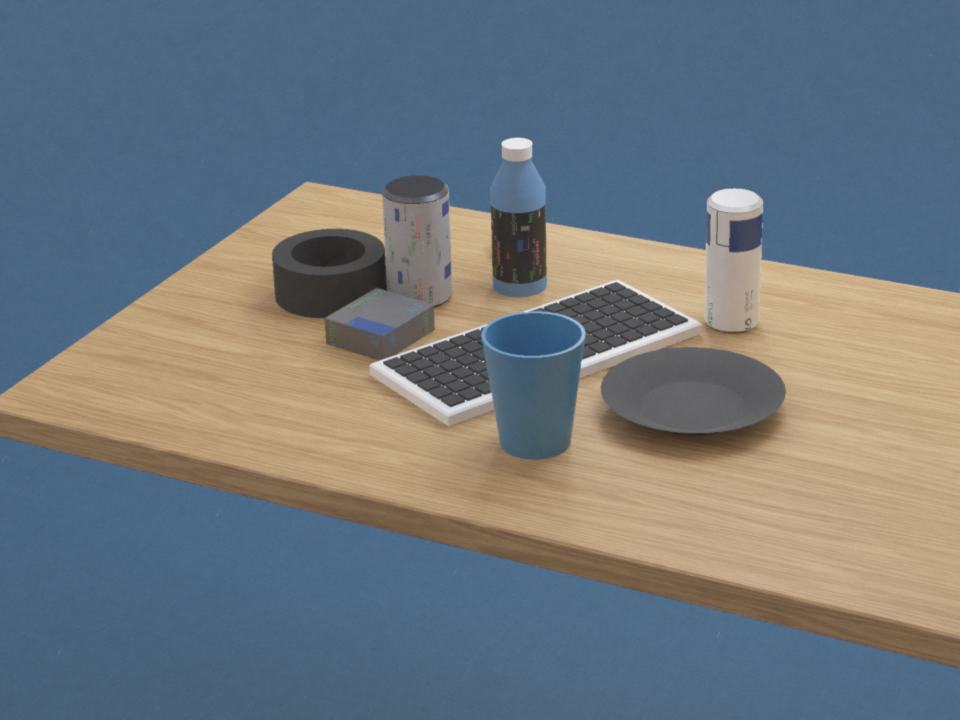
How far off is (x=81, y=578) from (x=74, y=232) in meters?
1.160

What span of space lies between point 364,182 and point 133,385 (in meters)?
2.047

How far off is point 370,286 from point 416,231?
8.0 centimetres

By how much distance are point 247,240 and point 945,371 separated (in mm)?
768

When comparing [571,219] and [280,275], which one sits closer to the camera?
[280,275]

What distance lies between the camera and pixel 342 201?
8.116 ft

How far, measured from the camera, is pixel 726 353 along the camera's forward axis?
206.9 cm

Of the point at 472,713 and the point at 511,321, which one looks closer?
the point at 511,321

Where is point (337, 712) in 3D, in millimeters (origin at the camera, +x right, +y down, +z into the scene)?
(-170, 419, 2629)

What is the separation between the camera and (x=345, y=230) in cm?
228.1

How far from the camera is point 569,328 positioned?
76.64 inches

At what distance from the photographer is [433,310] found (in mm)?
2165

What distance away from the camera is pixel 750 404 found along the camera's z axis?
2.008 meters

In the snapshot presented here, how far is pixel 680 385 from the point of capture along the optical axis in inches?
80.71

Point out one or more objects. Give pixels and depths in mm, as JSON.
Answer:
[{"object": "cup", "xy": [534, 381], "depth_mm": 1894}, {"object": "bottle", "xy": [518, 223], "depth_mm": 2201}]

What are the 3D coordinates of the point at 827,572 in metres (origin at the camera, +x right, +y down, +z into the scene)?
(0.278, 0.170, 1.767)

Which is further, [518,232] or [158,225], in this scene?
[158,225]

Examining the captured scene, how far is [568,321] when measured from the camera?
1.946 m
